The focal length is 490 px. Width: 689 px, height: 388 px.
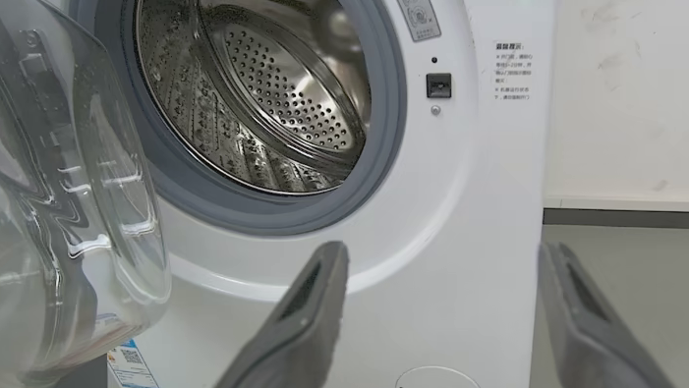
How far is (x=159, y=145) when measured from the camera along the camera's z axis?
61.0 centimetres

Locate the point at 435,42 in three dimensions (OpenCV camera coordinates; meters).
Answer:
(0.078, -0.130, 0.420)

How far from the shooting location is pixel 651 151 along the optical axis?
0.922m

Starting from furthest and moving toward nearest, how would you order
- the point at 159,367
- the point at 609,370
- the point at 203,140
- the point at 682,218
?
1. the point at 682,218
2. the point at 203,140
3. the point at 159,367
4. the point at 609,370

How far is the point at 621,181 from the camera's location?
38.19 inches

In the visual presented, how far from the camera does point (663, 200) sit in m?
0.956

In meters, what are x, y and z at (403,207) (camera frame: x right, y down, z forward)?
(0.060, 0.014, 0.503)

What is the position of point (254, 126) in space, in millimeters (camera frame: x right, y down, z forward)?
(-157, -119, 917)

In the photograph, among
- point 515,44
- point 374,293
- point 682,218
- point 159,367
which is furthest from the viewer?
point 682,218

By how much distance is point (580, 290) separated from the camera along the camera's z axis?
0.087m

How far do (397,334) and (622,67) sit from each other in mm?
698

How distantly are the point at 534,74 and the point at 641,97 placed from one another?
665mm

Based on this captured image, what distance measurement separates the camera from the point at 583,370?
0.077 m

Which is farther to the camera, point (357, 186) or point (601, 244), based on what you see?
point (601, 244)

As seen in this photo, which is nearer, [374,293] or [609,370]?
[609,370]

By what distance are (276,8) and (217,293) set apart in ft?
1.585

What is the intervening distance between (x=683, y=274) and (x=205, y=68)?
37.99 inches

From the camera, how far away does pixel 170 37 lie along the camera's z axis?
82.0cm

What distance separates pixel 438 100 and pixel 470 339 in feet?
0.907

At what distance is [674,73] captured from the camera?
2.782 feet

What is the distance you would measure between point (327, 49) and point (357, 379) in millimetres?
534

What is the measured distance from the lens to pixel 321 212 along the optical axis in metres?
0.537

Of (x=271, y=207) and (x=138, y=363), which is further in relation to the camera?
(x=138, y=363)
